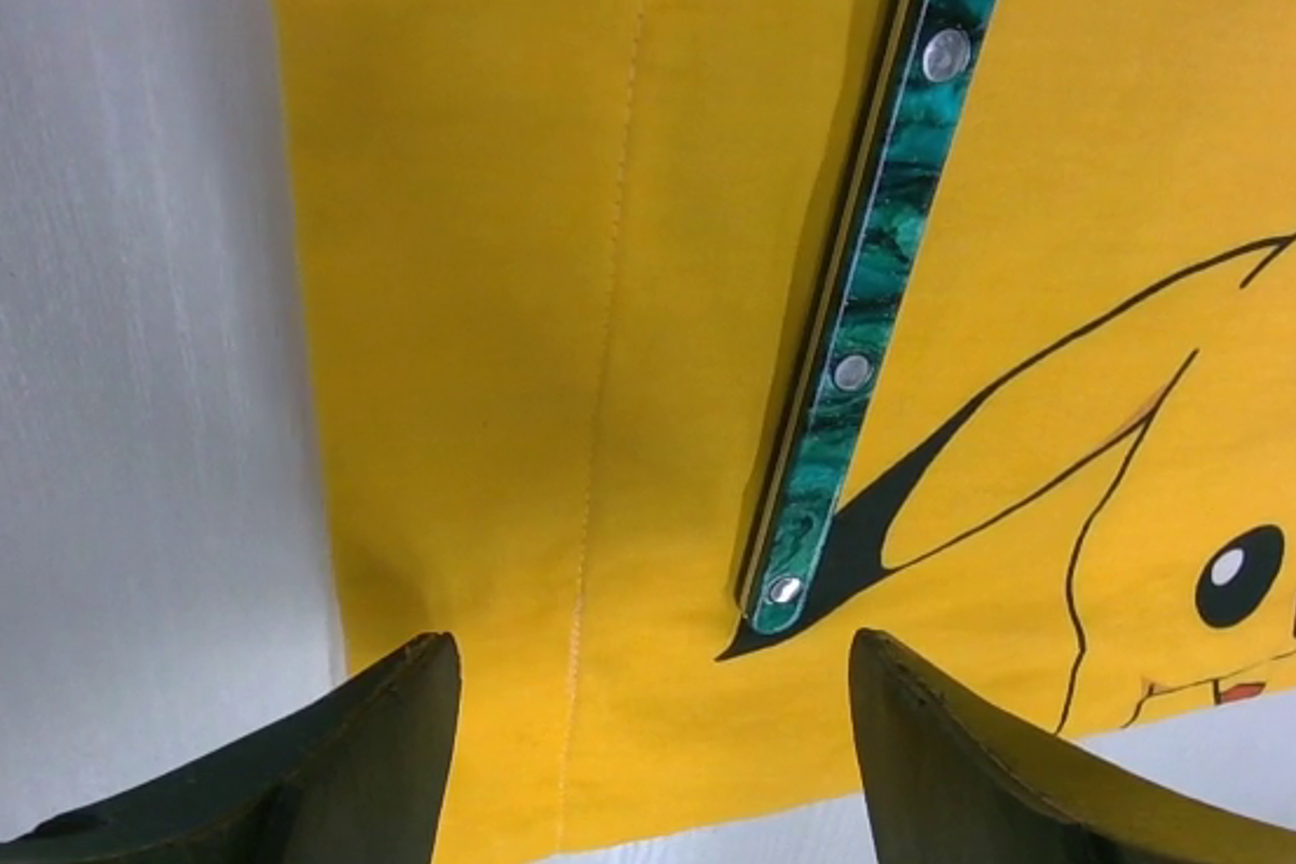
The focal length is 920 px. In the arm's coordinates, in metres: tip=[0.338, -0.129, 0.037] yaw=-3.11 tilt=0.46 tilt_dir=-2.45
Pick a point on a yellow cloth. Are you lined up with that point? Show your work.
Yellow cloth: at (568, 179)
Spot straight below the gripper: (610, 585)
Gap right in the picture ≈ -0.006 m
Gap up in the picture ≈ 0.071 m
Picture right, in the arm's axes = (cos(yaw), sin(yaw)) = (cos(-3.11), sin(-3.11)) = (-1.000, -0.032)
Picture up, in the arm's axes = (-sin(yaw), cos(yaw)) = (0.032, -1.000)
Move = gap right × picture right + gap up × picture up = -0.006 × (-1.000, -0.032) + 0.071 × (0.032, -1.000) = (0.008, -0.071) m
Target = tip + move = (0.338, -0.129) + (0.008, -0.071) = (0.346, -0.200) m
Length of the move = √(0.008² + (-0.071)²) = 0.071 m
Lined up (within 0.02 m)? 0.071 ≥ 0.02, so no
